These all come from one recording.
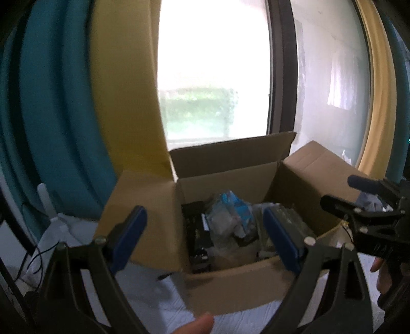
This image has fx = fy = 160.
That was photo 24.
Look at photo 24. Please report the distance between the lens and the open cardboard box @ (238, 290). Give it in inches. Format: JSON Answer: {"answer_in": 5.9}
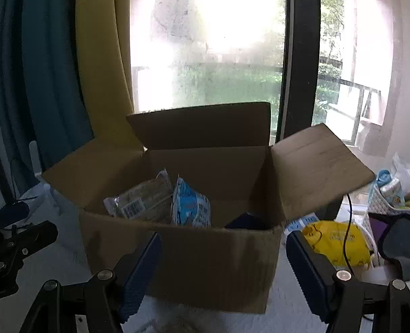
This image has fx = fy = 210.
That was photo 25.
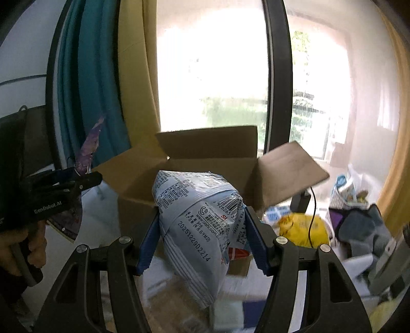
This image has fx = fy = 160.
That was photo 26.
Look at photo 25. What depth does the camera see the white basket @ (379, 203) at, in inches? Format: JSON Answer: {"answer_in": 11.3}
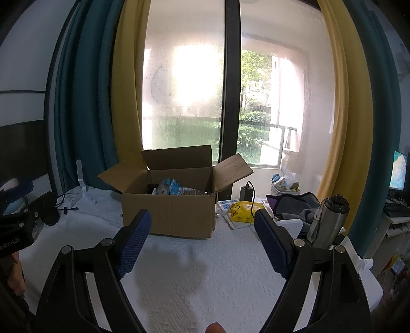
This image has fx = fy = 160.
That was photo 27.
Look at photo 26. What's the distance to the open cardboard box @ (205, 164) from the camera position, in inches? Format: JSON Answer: {"answer_in": 17.8}
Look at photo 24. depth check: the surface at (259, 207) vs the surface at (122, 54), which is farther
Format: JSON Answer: {"answer": "surface at (259, 207)"}
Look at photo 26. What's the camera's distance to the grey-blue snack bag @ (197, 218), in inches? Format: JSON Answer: {"answer_in": 3.6}
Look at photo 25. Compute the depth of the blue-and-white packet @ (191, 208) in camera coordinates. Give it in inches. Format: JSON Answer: {"answer_in": 12.9}
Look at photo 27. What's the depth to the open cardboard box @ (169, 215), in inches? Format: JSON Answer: {"answer_in": 15.5}
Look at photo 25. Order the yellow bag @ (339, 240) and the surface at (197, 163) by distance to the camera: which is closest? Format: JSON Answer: {"answer": "yellow bag @ (339, 240)"}
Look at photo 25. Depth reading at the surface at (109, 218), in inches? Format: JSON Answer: {"answer_in": 9.3}
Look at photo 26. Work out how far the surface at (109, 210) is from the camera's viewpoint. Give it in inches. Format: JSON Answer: {"answer_in": 16.2}
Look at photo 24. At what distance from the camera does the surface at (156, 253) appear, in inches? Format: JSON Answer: {"answer_in": 6.6}
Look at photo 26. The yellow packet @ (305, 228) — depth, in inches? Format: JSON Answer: {"answer_in": 10.6}
